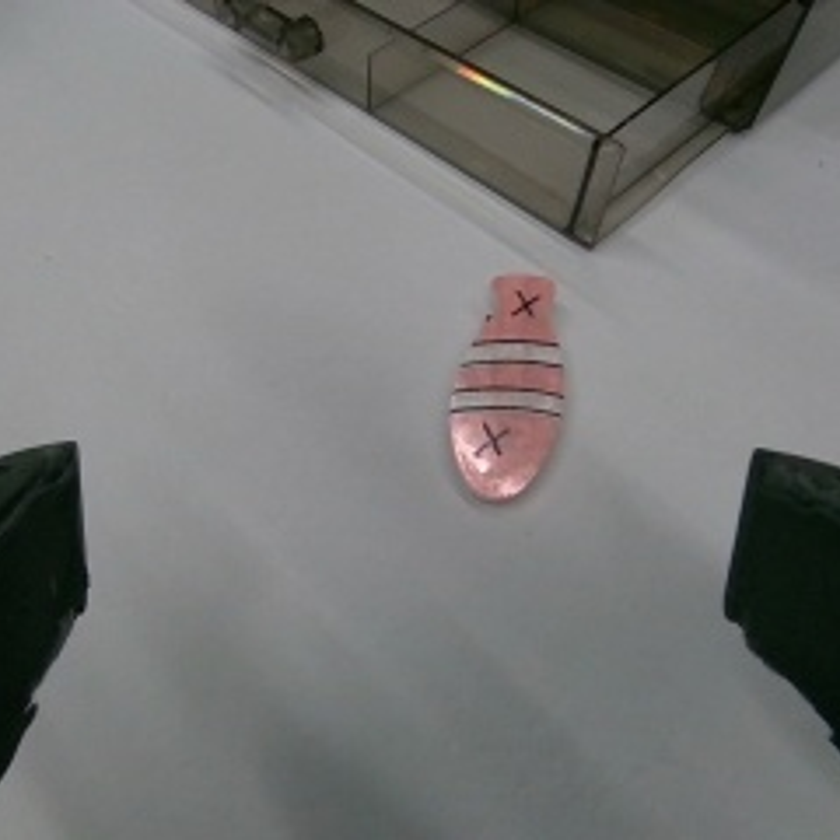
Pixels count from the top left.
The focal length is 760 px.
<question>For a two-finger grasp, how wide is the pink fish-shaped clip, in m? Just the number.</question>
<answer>0.022</answer>
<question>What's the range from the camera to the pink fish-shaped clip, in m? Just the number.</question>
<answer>0.159</answer>
